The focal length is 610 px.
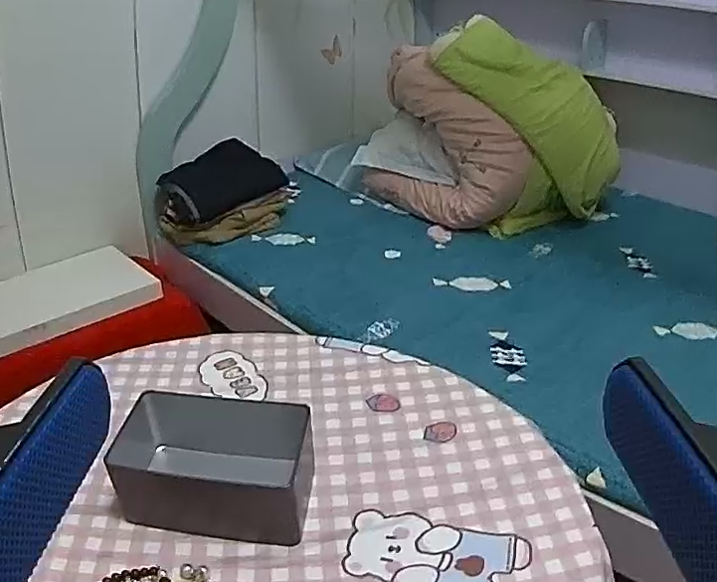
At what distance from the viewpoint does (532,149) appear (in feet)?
4.87

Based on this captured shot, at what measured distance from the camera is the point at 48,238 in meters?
1.49

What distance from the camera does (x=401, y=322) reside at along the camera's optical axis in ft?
4.01

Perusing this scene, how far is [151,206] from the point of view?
165.9 cm

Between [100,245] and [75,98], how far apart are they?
0.42m

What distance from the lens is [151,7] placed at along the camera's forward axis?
145.4 cm

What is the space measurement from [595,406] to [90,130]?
1356mm

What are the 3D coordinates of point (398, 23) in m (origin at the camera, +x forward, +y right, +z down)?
(2.071, 0.146, -0.962)

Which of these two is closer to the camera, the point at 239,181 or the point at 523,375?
the point at 523,375

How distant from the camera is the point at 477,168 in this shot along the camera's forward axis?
151.6cm

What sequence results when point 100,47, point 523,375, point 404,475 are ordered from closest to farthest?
point 404,475 → point 523,375 → point 100,47

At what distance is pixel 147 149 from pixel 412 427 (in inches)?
52.15

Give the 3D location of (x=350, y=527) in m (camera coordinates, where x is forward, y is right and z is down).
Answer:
(0.447, -0.006, 0.183)

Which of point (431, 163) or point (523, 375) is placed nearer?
point (523, 375)

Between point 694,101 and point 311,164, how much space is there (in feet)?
4.03

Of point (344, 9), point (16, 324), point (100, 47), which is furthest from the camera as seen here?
point (344, 9)

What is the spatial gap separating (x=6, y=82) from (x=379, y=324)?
1.07 metres

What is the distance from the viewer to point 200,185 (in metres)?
1.53

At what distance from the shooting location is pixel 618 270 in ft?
4.52

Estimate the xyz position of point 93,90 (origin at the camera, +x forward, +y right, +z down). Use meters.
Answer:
(1.438, -0.697, -0.505)

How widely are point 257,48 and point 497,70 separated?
72.5 centimetres

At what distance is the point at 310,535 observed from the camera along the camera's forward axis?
0.44m
